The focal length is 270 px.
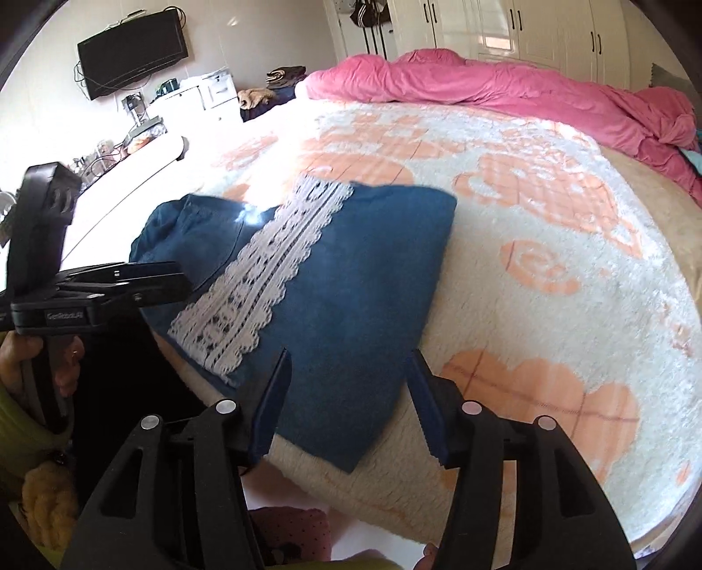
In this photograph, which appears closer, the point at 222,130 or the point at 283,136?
the point at 283,136

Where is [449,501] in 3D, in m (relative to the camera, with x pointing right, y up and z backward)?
(0.051, -0.108, -0.097)

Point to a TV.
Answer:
[132, 53]

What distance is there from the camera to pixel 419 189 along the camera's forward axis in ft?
0.754

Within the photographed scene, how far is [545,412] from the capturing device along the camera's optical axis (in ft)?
0.349

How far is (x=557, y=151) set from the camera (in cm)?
32.1

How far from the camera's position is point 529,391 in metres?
0.117

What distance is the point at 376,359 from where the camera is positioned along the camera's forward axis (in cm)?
15.0

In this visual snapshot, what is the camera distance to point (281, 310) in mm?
186

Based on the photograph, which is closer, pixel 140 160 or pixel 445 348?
pixel 445 348

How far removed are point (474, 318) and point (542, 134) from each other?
1.722 feet

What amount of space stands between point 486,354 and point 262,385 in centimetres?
12.2

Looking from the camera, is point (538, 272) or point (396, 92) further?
point (396, 92)

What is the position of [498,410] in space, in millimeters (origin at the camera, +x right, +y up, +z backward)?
(80, -65, -117)

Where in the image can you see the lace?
[263, 285]

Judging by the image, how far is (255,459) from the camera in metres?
0.061

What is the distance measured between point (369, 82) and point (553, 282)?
85.1 centimetres

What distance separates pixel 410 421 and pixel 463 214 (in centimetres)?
19.4

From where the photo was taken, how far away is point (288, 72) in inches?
70.79

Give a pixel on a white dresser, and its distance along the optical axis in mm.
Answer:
[193, 101], 1152 mm

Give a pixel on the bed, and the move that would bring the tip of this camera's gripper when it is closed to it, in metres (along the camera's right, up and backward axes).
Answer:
(549,246), offset (0.177, 0.074, -0.059)
